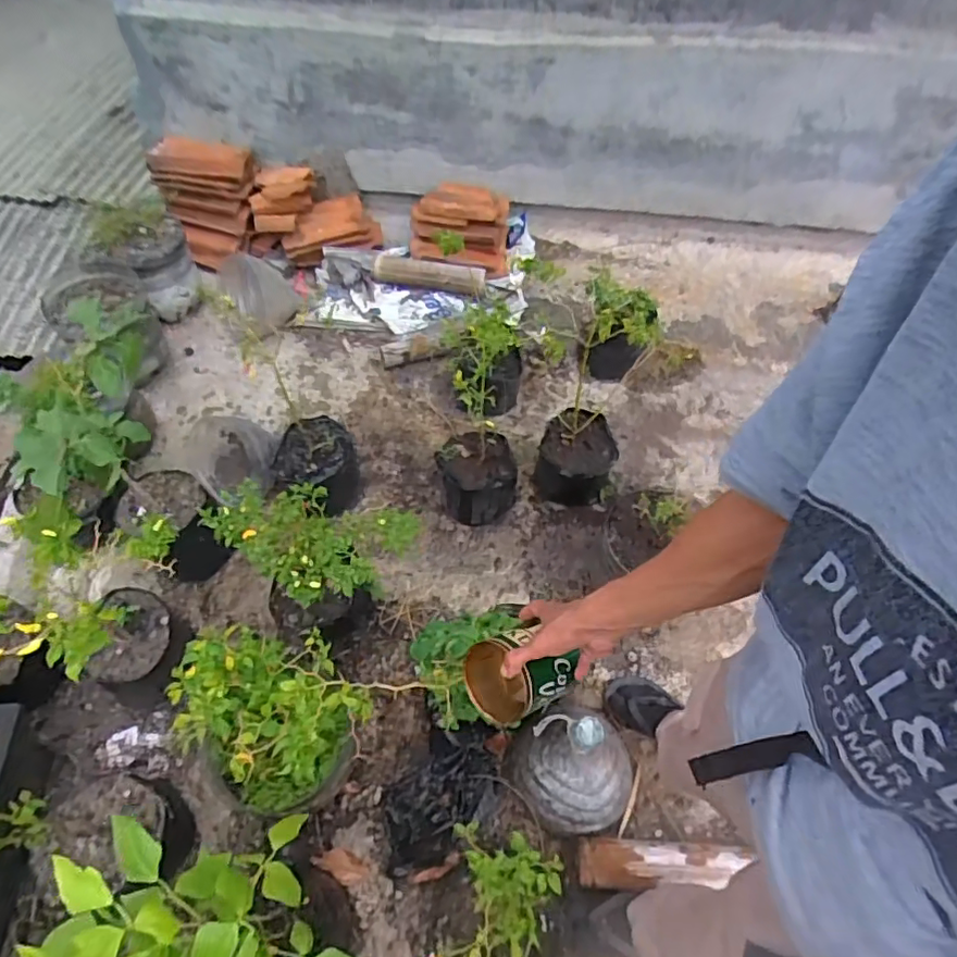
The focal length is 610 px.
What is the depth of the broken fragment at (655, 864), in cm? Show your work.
Endpoints: (578, 851), (752, 861)
Actual size ≈ 31.7 cm
Apparent size = sqrt((752 - 578)^2 + (861 - 851)^2) = 174 px
Depth = focal length * actual size / apparent size = 610 * 31.7 / 174 = 111.1 cm
